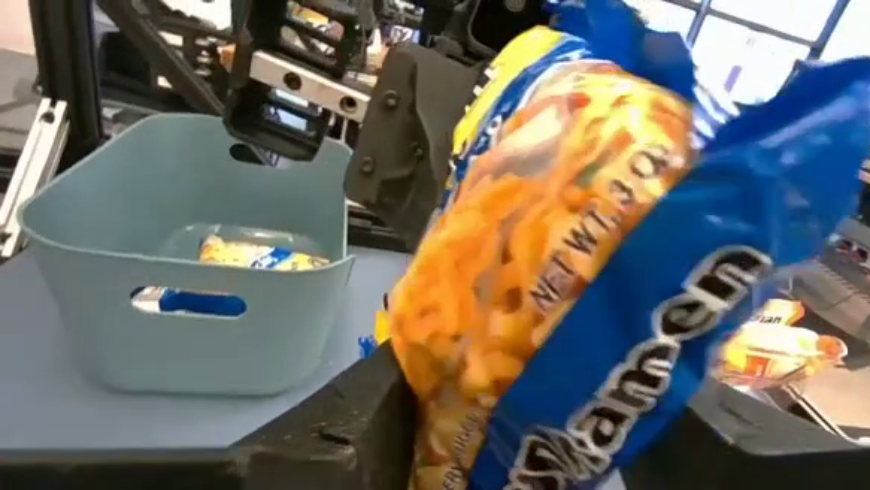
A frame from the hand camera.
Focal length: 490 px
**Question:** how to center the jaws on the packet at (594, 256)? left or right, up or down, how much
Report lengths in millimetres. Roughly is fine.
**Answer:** right: 6 mm / up: 34 mm

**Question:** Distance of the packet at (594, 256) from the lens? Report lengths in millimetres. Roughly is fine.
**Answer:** around 65 mm

